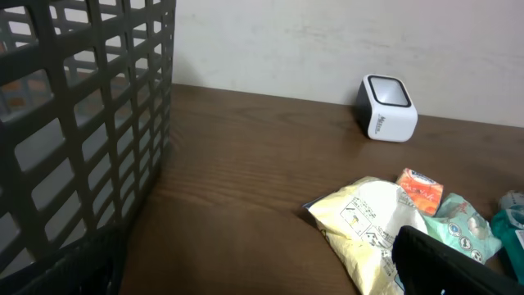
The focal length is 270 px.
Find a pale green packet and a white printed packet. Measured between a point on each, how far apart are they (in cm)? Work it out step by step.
Pale green packet: pixel (459, 228), depth ≈ 27.5 cm
White printed packet: pixel (361, 214), depth ≈ 27.3 cm
Offset across the image ≈ 10.5 cm
Depth offset = 27.5 - 27.3 = 0.2 cm
Distance = √(offset across the image² + depth offset²) = √(10.5² + 0.2²) = 10.5 cm
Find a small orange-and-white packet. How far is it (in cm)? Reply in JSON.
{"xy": [422, 188], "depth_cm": 33.8}
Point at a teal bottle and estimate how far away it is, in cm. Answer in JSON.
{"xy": [508, 220], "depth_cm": 30.7}
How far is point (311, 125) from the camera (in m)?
0.497
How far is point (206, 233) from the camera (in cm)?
27.8
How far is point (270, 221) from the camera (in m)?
0.301
